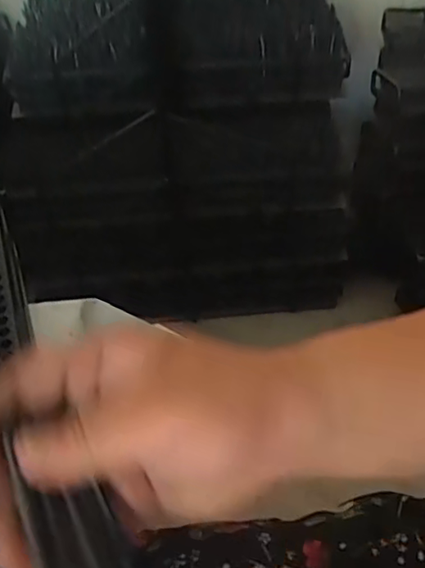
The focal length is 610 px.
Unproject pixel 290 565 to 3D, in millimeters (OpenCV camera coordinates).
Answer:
(51, 185, 385)

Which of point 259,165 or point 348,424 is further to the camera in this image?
point 259,165

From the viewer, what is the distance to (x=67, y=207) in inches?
41.72

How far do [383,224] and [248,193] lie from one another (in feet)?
0.893

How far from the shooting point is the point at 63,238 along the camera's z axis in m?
1.098

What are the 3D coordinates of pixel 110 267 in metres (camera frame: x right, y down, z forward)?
(-0.188, -0.029, 1.137)

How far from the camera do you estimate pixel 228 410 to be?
0.226m

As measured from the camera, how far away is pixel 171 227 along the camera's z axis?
1074 mm

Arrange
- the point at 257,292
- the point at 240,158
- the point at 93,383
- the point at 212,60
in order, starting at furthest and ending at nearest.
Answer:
the point at 257,292 > the point at 212,60 > the point at 240,158 > the point at 93,383

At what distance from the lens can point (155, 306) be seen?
3.926 feet

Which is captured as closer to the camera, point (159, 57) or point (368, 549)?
point (368, 549)

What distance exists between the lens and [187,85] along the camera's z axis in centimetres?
107.6

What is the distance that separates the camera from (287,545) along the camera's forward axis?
397 mm

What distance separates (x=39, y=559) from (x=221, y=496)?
0.076 metres

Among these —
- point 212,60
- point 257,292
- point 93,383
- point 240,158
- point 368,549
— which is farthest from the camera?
point 257,292

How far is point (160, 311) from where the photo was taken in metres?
1.204

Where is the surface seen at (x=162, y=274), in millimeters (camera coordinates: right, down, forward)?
(-94, -17, 1147)

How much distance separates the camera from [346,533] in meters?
0.400

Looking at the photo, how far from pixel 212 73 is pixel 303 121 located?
0.179 m

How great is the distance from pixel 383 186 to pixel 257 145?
0.270 metres

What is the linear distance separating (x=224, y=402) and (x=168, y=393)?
22mm

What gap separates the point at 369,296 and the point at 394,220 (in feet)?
0.529

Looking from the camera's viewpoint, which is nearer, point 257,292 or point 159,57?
point 159,57
